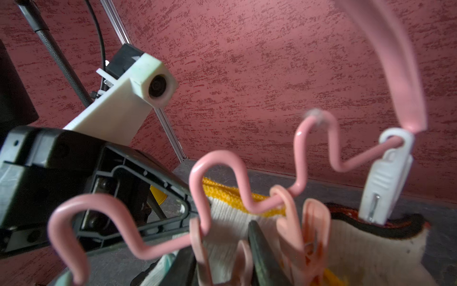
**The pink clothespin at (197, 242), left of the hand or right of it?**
Left

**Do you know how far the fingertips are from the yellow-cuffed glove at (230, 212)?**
0.01 m

